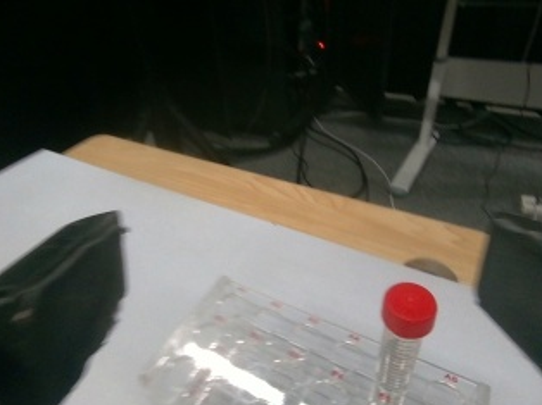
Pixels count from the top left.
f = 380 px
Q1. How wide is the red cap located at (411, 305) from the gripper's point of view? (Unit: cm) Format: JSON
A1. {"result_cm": 2.0}

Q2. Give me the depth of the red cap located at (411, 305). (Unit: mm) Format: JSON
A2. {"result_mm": 149}

